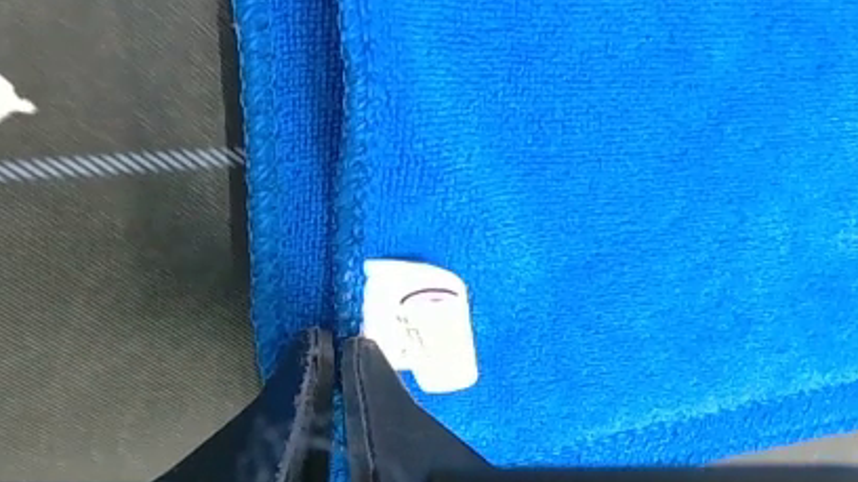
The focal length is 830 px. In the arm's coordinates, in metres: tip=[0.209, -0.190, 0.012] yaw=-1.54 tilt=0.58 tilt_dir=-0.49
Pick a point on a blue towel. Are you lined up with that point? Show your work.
Blue towel: at (638, 41)
Going straight down, the gripper lands at: (330, 352)
Error right in the picture: about 0.055 m
Error up in the picture: about 0.054 m
Picture right, in the arm's axes = (cos(yaw), sin(yaw)) = (cos(-1.54), sin(-1.54)) = (0.031, -1.000)
Picture up, in the arm's axes = (-sin(yaw), cos(yaw)) = (1.000, 0.031)
Move = error right * picture right + error up * picture up = 0.055 * (0.031, -1.000) + 0.054 * (1.000, 0.031) = (0.056, -0.053) m
Target = tip + move = (0.209, -0.190) + (0.056, -0.053) = (0.265, -0.243) m
Distance to move = sqrt(0.056^2 + (-0.053)^2) = 0.077 m
Lined up (within 0.02 m)? 0.077 >= 0.02, so no
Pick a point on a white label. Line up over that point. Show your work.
White label: at (419, 320)
Going straight down, the gripper lands at: (330, 352)
Error right in the picture: about 0.015 m
Error up in the picture: about 0.006 m
Picture right, in the arm's axes = (cos(yaw), sin(yaw)) = (cos(-1.54), sin(-1.54)) = (0.031, -1.000)
Picture up, in the arm's axes = (-sin(yaw), cos(yaw)) = (1.000, 0.031)
Move = error right * picture right + error up * picture up = 0.015 * (0.031, -1.000) + 0.006 * (1.000, 0.031) = (0.006, -0.015) m
Target = tip + move = (0.209, -0.190) + (0.006, -0.015) = (0.215, -0.205) m
Distance to move = sqrt(0.006^2 + (-0.015)^2) = 0.016 m
Lined up before the move (within 0.02 m)? 0.016 < 0.02, so yes
